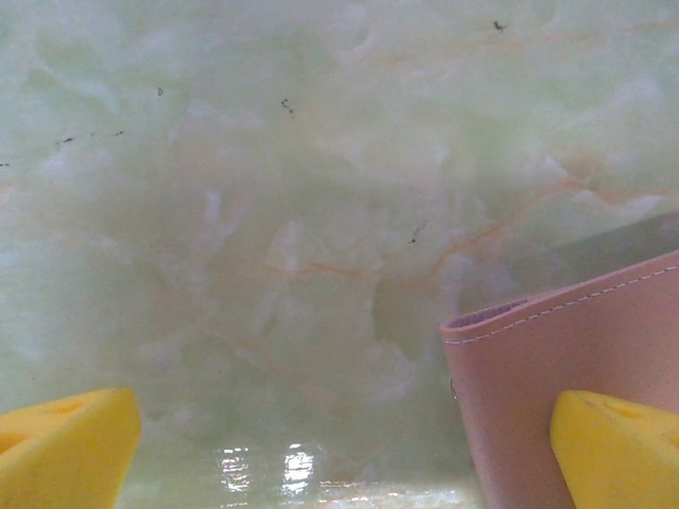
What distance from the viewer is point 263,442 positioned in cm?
10.0

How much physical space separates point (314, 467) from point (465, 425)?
3.8 cm

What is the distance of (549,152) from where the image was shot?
9.9cm

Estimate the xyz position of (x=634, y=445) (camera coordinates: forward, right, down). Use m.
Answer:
(0.066, 0.048, 0.031)

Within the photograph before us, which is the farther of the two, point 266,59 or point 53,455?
point 266,59

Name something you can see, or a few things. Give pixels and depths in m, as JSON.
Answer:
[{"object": "card holder", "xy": [578, 361], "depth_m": 0.090}]

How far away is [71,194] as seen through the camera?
0.095 m

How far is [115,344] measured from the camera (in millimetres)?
97

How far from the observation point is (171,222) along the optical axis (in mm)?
96

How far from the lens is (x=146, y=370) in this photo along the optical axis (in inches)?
3.86

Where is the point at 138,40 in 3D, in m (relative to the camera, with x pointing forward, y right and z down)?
(0.094, -0.046, -0.048)

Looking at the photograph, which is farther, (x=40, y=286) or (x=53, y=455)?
(x=40, y=286)

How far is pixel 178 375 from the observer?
98 millimetres

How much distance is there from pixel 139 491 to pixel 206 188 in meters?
0.075

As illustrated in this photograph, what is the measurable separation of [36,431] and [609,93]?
13.7 cm

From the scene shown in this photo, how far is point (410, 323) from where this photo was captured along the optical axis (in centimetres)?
10.0

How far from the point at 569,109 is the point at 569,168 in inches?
0.55
